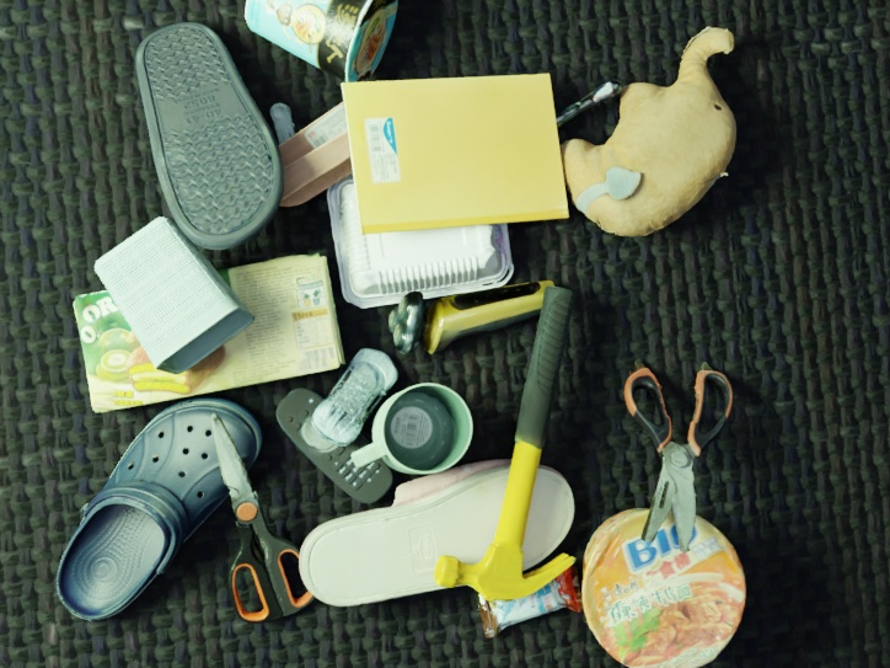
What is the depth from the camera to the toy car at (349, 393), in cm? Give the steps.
Edges: (388, 355), (316, 449)
True size parallel to the image plane ≈ 11.5 cm
Size in pixels = √((388 - 316)² + (449 - 355)²) = 118 px
Focal length ≈ 1130 px
Depth = focal length · true size / size in pixels = 1130 · 11.5 / 118 = 110.1 cm
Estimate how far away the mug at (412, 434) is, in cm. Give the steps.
Edges: (352, 453), (465, 453)
True size parallel to the image plane ≈ 10.7 cm
Size in pixels = 465 - 352 = 113 px
Depth = focal length · true size / size in pixels = 1130 · 10.7 / 113 = 107.0 cm
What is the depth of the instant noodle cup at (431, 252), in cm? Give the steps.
Edges: (333, 243), (508, 243)
True size parallel to the image plane ≈ 17.1 cm
Size in pixels = 508 - 333 = 175 px
Depth = focal length · true size / size in pixels = 1130 · 17.1 / 175 = 110.4 cm
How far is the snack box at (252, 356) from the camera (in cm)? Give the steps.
Edges: (82, 356), (335, 308)
True size parallel to the image plane ≈ 24.8 cm
Size in pixels = √((335 - 82)² + (356 - 308)²) = 258 px
Depth = focal length · true size / size in pixels = 1130 · 24.8 / 258 = 108.6 cm
